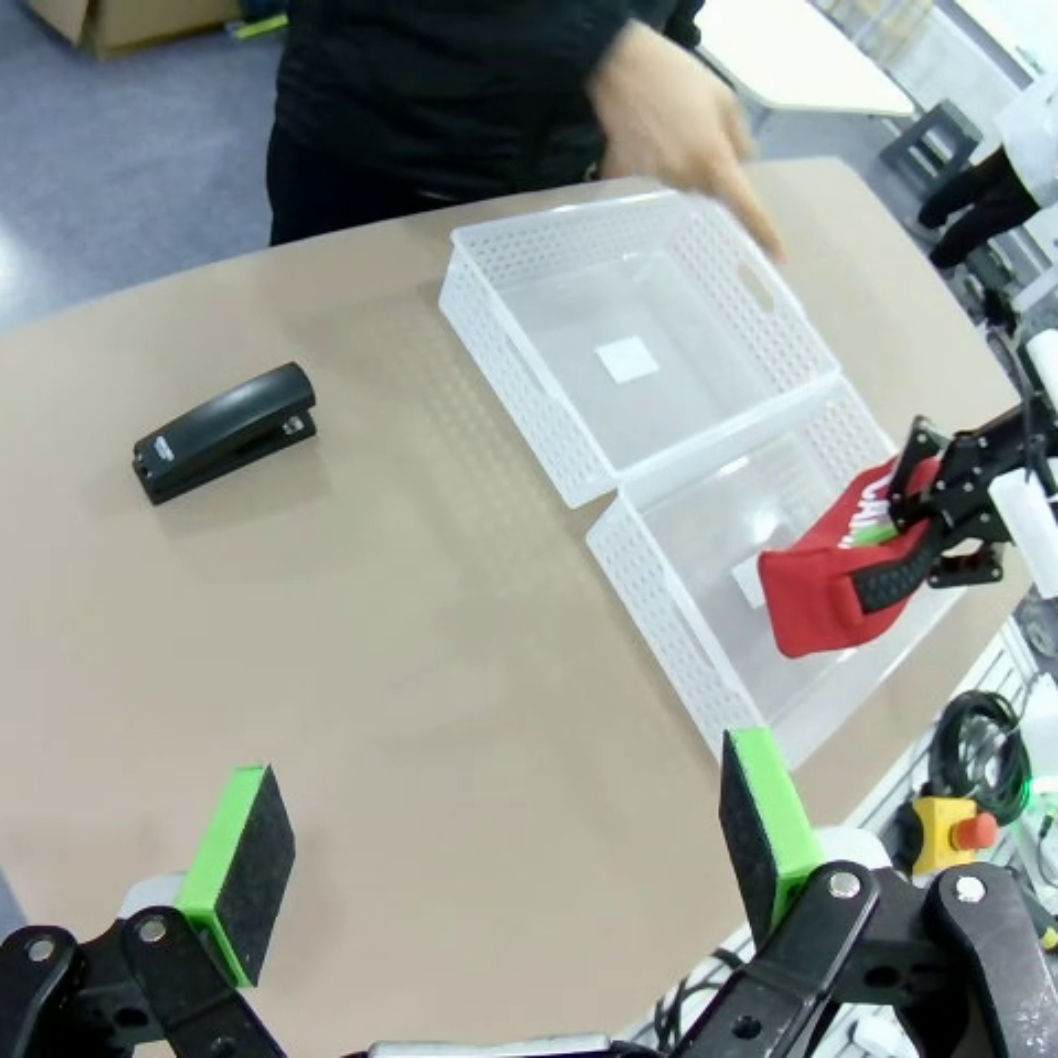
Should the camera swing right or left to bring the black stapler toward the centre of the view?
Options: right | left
left
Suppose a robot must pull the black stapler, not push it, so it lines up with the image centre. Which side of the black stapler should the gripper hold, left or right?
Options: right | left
right
